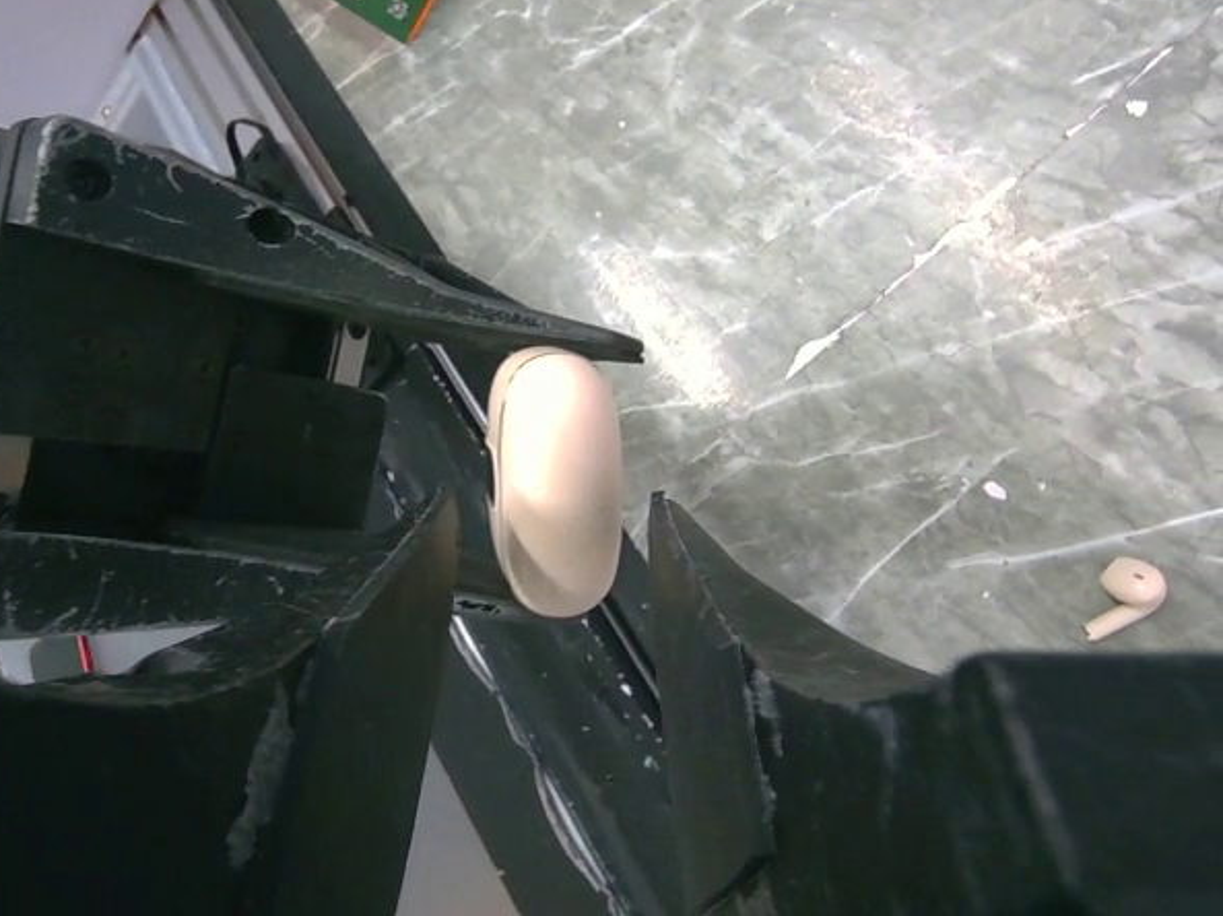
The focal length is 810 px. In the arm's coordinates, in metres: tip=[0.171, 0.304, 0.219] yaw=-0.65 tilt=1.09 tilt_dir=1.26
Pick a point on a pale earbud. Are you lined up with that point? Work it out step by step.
Pale earbud: pixel (1135, 586)
Going straight down, the gripper lands at: (561, 517)
Error right in the picture: about 0.093 m
Error up in the picture: about -0.023 m
Picture right, in the arm's axes = (cos(yaw), sin(yaw)) = (cos(-0.65), sin(-0.65)) = (0.796, -0.605)
Picture up, in the arm's axes = (-sin(yaw), cos(yaw)) = (0.605, 0.796)
Move = error right * picture right + error up * picture up = 0.093 * (0.796, -0.605) + (-0.023) * (0.605, 0.796) = (0.060, -0.075) m
Goal = tip + move = (0.171, 0.304) + (0.060, -0.075) = (0.231, 0.229) m
Length of the move = sqrt(0.060^2 + (-0.075)^2) = 0.096 m
Lined up (within 0.02 m)? 0.096 >= 0.02, so no
